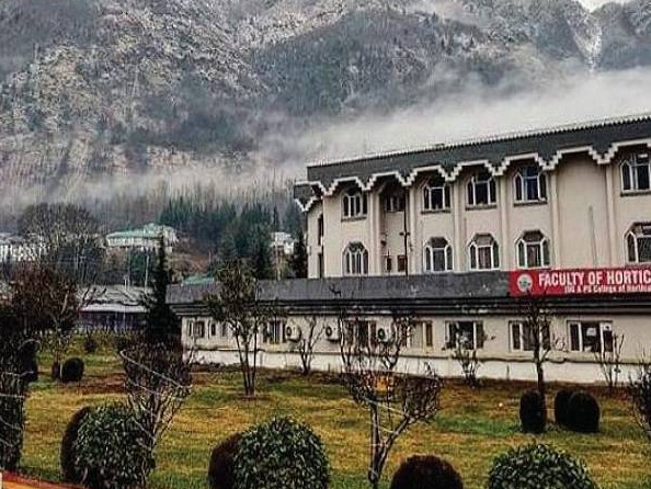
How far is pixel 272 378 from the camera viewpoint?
114 ft

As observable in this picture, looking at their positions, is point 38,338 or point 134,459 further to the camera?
point 38,338

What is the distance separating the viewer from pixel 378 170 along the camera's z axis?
4084 cm

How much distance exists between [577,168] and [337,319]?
1151cm

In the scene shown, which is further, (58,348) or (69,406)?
(58,348)

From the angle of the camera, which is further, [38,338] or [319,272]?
[319,272]

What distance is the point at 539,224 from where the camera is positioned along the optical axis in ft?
120

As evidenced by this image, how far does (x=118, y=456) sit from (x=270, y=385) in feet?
68.8

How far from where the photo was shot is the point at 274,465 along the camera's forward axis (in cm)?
999

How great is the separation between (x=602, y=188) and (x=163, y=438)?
22.5 meters

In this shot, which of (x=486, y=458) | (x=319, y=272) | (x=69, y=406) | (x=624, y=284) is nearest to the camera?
(x=486, y=458)

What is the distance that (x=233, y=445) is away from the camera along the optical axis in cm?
1138

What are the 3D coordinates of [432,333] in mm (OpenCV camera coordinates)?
(4121, 3442, 35023)

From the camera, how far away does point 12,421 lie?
13337 mm

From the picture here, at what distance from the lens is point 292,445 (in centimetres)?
1020

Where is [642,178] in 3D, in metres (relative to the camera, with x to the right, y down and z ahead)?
(11.98, -2.54, 34.17)

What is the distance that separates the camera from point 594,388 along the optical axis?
29596mm

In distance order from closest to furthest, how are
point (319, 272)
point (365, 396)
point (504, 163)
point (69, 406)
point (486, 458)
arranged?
point (365, 396) → point (486, 458) → point (69, 406) → point (504, 163) → point (319, 272)

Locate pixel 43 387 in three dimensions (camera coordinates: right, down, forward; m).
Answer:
(-9.92, 5.02, 31.05)

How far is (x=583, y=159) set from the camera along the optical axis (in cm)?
3540

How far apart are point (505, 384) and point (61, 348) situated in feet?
65.8

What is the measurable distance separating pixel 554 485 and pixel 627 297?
23.5 m

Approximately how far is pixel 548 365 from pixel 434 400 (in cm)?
2208
